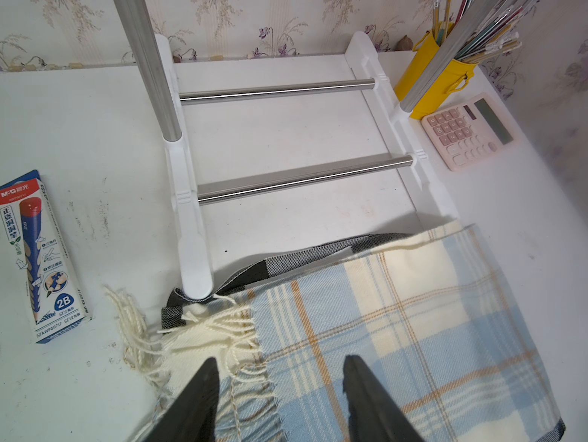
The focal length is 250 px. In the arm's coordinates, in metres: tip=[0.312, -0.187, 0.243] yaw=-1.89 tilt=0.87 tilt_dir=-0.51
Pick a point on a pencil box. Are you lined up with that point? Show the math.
Pencil box: at (37, 259)
Going straight down, the gripper lands at: (245, 344)
Offset right in the image ~ -0.235 m
Offset up in the image ~ 0.083 m
Image right, in the arm's axes = (cos(yaw), sin(yaw)) = (cos(-1.89), sin(-1.89)) = (-0.314, -0.949)
Image up, in the arm's axes = (-sin(yaw), cos(yaw)) = (0.949, -0.314)
Move = offset right * image right + offset up * image up = -0.235 * (-0.314, -0.949) + 0.083 * (0.949, -0.314) = (0.153, 0.197) m
Goal = tip + move = (0.312, -0.187) + (0.153, 0.197) = (0.465, 0.010) m
Distance to move = sqrt(0.153**2 + 0.197**2) = 0.249 m
Lined up (within 0.02 m)? 0.249 >= 0.02, so no
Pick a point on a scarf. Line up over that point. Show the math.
Scarf: at (397, 334)
Going straight down, the gripper lands at: (245, 344)
Offset right in the image ~ 0.190 m
Offset up in the image ~ 0.008 m
Image right, in the arm's axes = (cos(yaw), sin(yaw)) = (cos(-1.89), sin(-1.89)) = (-0.314, -0.949)
Image up, in the arm's axes = (-sin(yaw), cos(yaw)) = (0.949, -0.314)
Move = offset right * image right + offset up * image up = 0.190 * (-0.314, -0.949) + 0.008 * (0.949, -0.314) = (-0.052, -0.183) m
Goal = tip + move = (0.312, -0.187) + (-0.052, -0.183) = (0.260, -0.370) m
Distance to move = sqrt((-0.052)**2 + (-0.183)**2) = 0.190 m
Lined up already (within 0.02 m)? 0.190 >= 0.02, so no
